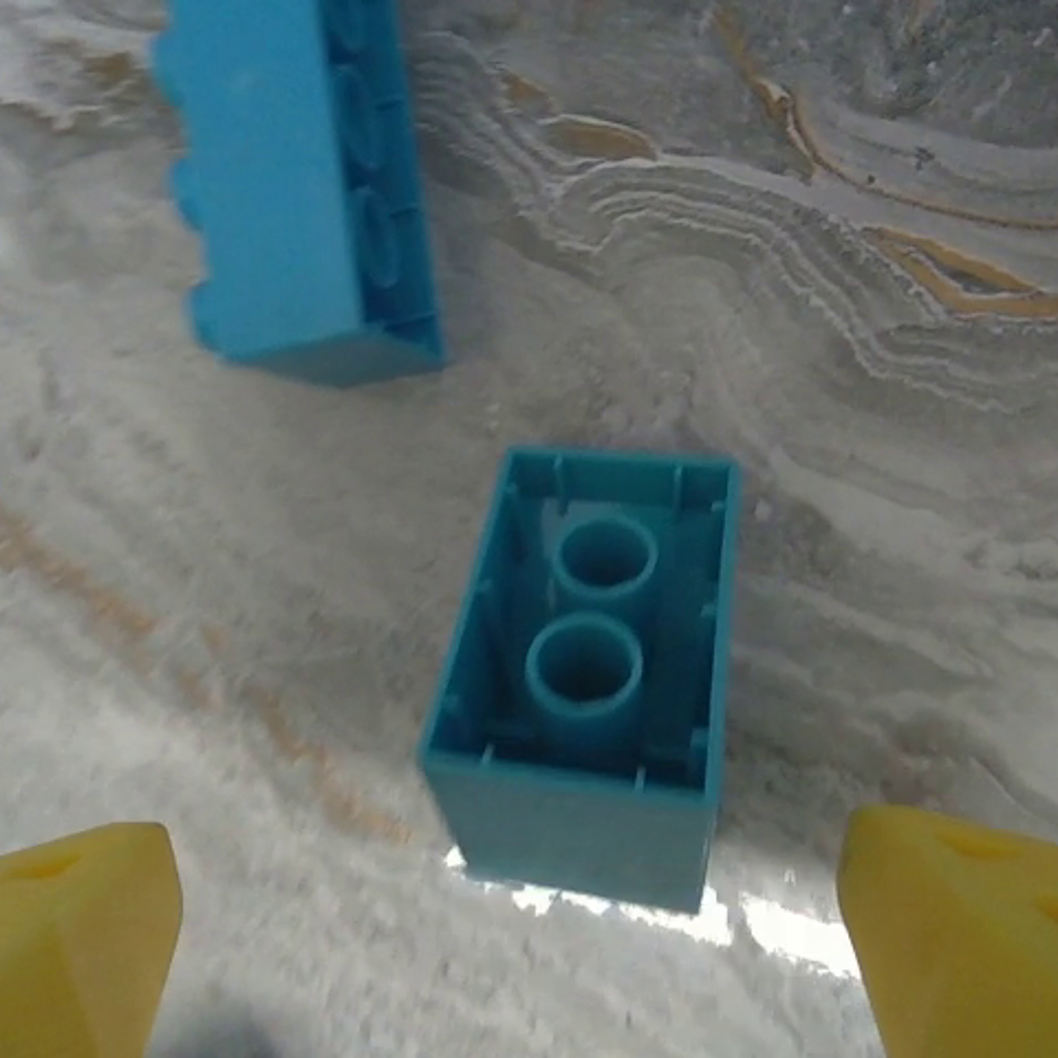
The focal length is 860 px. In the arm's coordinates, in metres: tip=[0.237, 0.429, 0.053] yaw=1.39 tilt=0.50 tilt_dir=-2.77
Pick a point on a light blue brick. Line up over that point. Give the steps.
Light blue brick: pixel (309, 190)
Spot straight below the gripper: (518, 842)
Gap right in the picture ≈ -0.023 m
Gap up in the picture ≈ 0.075 m
Picture right, in the arm's axes = (cos(yaw), sin(yaw)) = (cos(1.39), sin(1.39)) = (0.180, 0.984)
Picture up, in the arm's axes = (-sin(yaw), cos(yaw)) = (-0.984, 0.180)
Move = gap right × picture right + gap up × picture up = -0.023 × (0.180, 0.984) + 0.075 × (-0.984, 0.180) = (-0.078, -0.009) m
Target = tip + move = (0.237, 0.429) + (-0.078, -0.009) = (0.159, 0.420) m
Distance to move = √((-0.078)² + (-0.009)²) = 0.079 m
Already lined up (within 0.02 m)? 0.079 ≥ 0.02, so no
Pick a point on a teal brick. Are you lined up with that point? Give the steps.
Teal brick: pixel (589, 673)
Spot straight below the gripper: (518, 842)
Gap right in the picture ≈ 0.006 m
Gap up in the picture ≈ 0.017 m
Picture right, in the arm's axes = (cos(yaw), sin(yaw)) = (cos(1.39), sin(1.39)) = (0.180, 0.984)
Picture up, in the arm's axes = (-sin(yaw), cos(yaw)) = (-0.984, 0.180)
Move = gap right × picture right + gap up × picture up = 0.006 × (0.180, 0.984) + 0.017 × (-0.984, 0.180) = (-0.016, 0.009) m
Target = tip + move = (0.237, 0.429) + (-0.016, 0.009) = (0.221, 0.438) m
Distance to move = √((-0.016)² + 0.009²) = 0.018 m
Lined up (within 0.02 m)? 0.018 < 0.02, so yes
